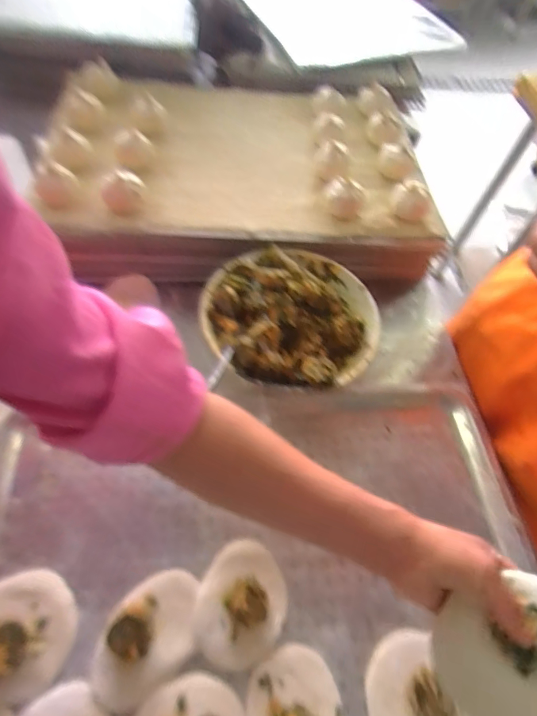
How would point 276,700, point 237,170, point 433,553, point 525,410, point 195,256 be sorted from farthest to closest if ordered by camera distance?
point 237,170, point 195,256, point 525,410, point 276,700, point 433,553

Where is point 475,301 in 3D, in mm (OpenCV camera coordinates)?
(292, -80, 568)

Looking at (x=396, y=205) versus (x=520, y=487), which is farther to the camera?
(x=396, y=205)

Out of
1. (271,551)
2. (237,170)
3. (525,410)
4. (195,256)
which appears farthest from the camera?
(237,170)

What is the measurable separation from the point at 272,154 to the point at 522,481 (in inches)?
22.80

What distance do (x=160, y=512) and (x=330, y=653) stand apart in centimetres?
21.3

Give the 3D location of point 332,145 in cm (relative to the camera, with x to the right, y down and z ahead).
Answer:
(9.2, -30.6, 57.9)

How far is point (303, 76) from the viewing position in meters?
0.69

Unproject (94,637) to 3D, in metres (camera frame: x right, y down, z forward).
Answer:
(-0.160, 0.256, 0.369)

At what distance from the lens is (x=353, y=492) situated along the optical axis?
29.1 centimetres

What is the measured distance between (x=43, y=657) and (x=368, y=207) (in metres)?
0.62

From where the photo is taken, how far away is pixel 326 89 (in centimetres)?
66.6

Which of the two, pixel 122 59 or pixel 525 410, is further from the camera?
pixel 122 59

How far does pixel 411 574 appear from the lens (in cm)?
27.9

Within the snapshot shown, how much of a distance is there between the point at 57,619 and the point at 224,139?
0.69 metres

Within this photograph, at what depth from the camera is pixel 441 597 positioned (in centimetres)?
28.3

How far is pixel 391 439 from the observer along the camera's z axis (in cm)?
49.6

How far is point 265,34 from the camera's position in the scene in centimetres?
73.4

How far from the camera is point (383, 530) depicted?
280 millimetres

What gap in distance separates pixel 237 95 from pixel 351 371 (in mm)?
605

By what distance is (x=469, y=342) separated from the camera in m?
0.56

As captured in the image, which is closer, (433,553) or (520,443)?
(433,553)

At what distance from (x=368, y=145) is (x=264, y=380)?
46.4 cm
